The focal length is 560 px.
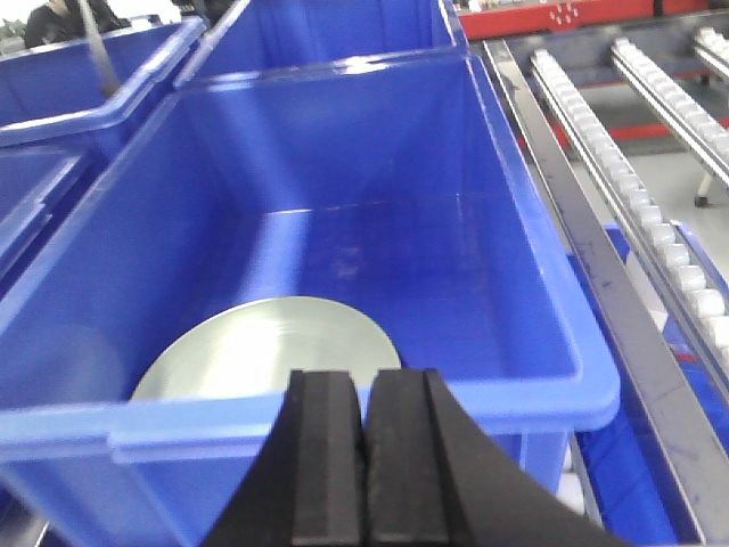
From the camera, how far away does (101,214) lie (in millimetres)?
461

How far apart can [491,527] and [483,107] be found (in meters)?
0.480

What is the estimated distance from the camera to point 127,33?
0.843 meters

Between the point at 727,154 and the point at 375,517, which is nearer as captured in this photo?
the point at 375,517

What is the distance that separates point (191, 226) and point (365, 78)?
254mm

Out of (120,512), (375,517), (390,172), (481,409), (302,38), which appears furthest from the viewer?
(302,38)

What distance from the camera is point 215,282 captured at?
0.625 metres

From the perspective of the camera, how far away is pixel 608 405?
250mm

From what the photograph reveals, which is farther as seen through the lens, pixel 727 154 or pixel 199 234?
pixel 727 154

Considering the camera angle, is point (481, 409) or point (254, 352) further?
point (254, 352)

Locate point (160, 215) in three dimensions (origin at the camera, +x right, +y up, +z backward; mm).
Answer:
(-201, 38, -555)

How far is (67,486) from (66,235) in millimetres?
187

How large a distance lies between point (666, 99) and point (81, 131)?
0.836 metres

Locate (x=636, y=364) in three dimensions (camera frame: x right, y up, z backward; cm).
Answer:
(21.4, -8.6, -44.5)

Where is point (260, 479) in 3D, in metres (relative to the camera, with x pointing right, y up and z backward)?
(-0.015, -0.033, -0.082)

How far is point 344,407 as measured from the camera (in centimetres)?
10.0

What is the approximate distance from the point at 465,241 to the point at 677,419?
282mm

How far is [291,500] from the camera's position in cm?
7.6

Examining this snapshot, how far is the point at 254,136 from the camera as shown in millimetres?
673

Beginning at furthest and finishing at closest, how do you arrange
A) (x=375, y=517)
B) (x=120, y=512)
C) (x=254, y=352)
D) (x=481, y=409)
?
1. (x=254, y=352)
2. (x=120, y=512)
3. (x=481, y=409)
4. (x=375, y=517)

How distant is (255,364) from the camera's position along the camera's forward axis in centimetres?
50.3

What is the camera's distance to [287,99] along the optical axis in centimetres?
64.8
